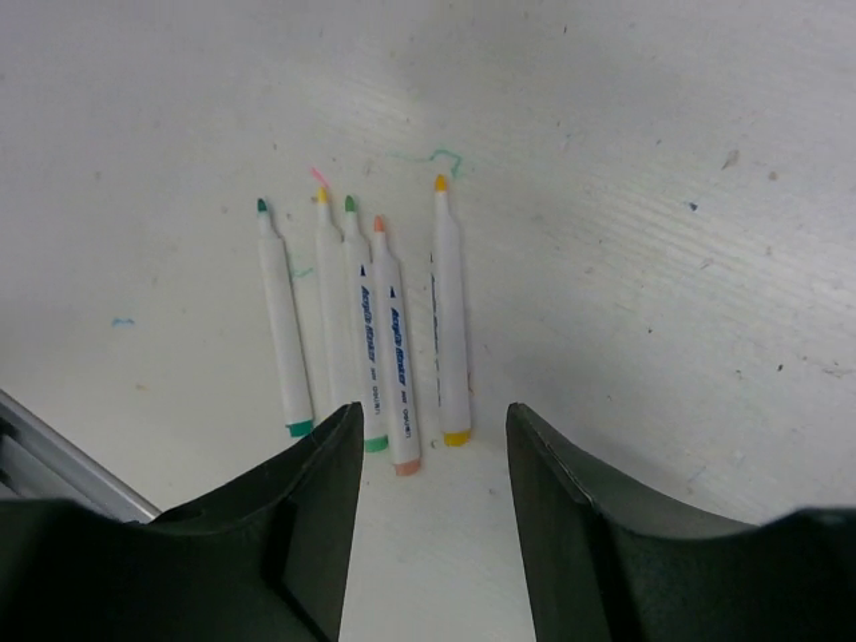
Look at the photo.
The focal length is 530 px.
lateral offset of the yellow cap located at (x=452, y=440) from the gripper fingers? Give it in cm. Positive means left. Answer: -0.7
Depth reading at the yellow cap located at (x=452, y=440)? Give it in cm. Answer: 22.6
